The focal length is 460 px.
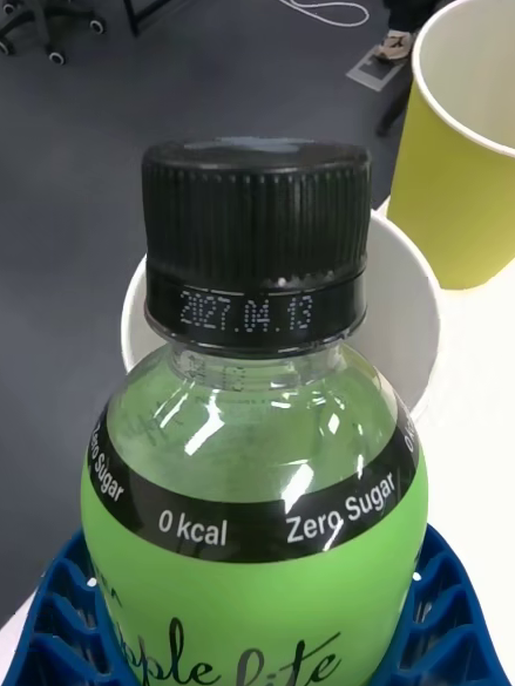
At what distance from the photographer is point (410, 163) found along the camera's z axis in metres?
0.444

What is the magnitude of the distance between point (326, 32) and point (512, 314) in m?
1.895

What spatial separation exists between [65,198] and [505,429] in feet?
5.233

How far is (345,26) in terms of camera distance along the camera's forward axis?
196.0 centimetres

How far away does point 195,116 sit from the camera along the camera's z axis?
1.766m

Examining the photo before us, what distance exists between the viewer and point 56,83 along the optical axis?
1.868 m

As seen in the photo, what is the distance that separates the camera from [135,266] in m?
1.503

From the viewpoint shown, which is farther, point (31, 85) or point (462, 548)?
point (31, 85)

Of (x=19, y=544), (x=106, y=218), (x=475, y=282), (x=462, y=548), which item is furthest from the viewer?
(x=106, y=218)

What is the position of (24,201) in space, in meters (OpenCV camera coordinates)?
(-0.828, -0.503, 1.633)

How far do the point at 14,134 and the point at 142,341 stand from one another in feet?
6.131

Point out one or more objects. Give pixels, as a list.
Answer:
- plastic bottle [252, 491]

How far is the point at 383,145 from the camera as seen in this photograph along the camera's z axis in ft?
5.524

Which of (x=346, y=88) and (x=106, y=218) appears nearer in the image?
(x=106, y=218)

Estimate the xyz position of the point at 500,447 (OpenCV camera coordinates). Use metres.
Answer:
(0.258, 0.111, 0.484)

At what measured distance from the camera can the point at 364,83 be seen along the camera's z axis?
181.5cm

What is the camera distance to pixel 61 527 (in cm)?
117.9

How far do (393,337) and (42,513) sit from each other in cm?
116.7
